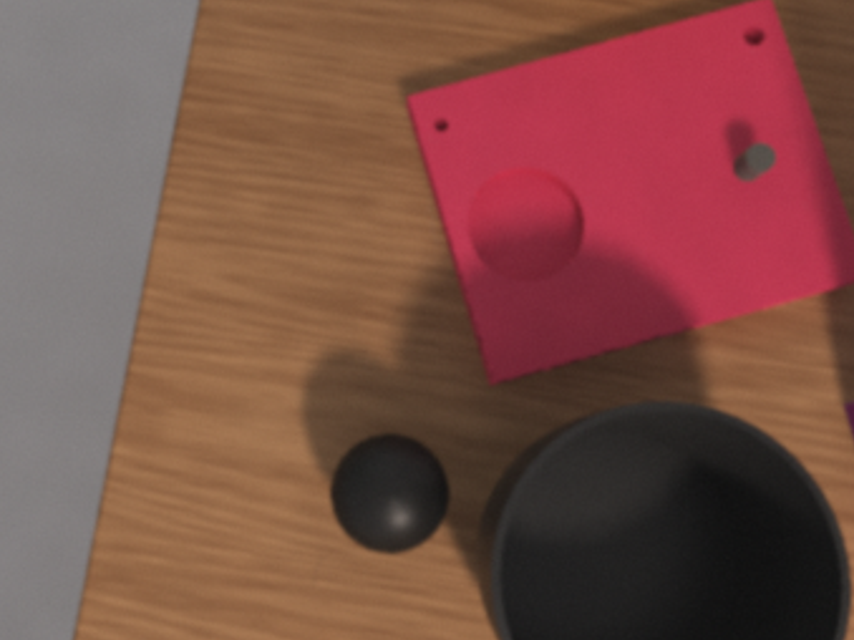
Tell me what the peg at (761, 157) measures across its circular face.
11 millimetres
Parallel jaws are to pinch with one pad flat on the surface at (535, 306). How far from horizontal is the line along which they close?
90 degrees
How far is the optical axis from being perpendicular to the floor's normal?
79 degrees
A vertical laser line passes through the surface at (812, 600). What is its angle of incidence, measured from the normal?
89 degrees
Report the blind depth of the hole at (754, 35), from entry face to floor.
7 millimetres
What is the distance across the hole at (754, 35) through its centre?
8 millimetres
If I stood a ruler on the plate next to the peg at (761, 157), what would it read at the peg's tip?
11 millimetres
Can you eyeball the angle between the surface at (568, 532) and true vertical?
90 degrees
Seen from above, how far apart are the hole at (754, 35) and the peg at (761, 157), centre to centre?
54 millimetres
